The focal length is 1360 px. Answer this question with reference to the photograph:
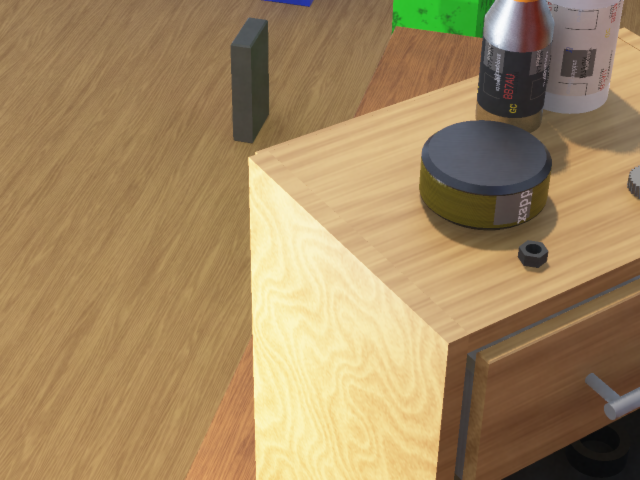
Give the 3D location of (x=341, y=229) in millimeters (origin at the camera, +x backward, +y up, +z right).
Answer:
(-872, 7, 14)

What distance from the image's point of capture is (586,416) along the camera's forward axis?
89.7cm

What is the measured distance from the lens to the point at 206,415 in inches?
102.97

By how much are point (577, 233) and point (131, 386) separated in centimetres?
190.6

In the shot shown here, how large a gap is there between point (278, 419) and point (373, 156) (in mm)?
235

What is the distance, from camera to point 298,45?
3.761m

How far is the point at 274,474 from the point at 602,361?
0.331 m

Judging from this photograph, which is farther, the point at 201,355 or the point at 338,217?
the point at 201,355

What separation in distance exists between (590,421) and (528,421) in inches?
2.59

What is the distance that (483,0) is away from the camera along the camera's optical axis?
2505 mm

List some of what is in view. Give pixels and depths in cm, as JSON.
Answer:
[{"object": "nut", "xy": [533, 254], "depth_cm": 84.0}]

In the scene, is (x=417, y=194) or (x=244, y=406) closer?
(x=417, y=194)

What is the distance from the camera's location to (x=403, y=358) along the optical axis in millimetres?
839

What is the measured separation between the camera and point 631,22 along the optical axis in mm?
3891

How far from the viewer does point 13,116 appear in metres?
3.454

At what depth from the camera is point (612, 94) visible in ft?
3.309

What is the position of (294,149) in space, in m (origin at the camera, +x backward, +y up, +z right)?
(-0.945, 0.063, -0.018)
